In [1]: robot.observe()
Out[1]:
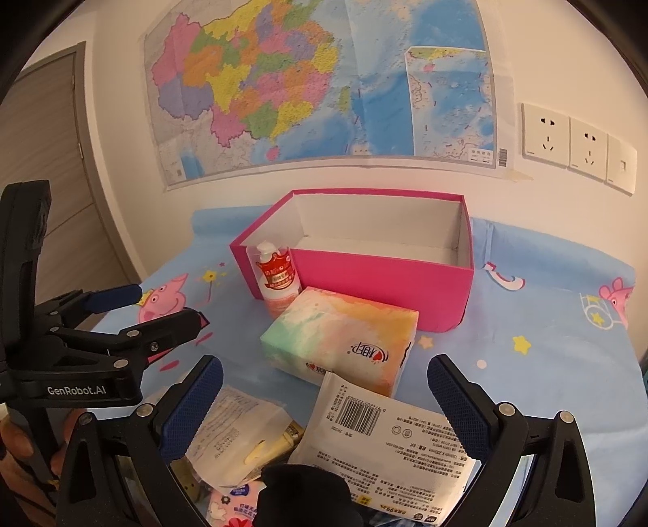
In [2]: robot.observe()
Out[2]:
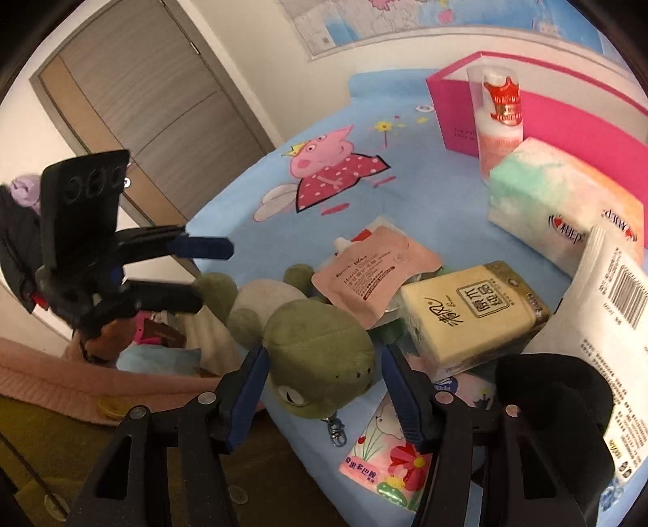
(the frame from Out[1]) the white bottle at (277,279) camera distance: 242 millimeters.
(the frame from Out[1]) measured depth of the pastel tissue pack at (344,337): 205 millimeters.
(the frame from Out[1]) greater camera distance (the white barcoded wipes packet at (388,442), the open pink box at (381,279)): The open pink box.
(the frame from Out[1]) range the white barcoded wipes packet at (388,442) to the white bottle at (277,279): 175 millimeters.
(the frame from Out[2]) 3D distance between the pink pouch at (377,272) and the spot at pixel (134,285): 148 millimeters.
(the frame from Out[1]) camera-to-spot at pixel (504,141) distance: 250 millimeters.
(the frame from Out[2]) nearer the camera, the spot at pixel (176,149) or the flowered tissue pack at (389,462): The flowered tissue pack at (389,462).
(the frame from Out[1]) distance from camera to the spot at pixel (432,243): 370 millimeters.
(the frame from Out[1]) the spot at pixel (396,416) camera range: 137 millimeters.
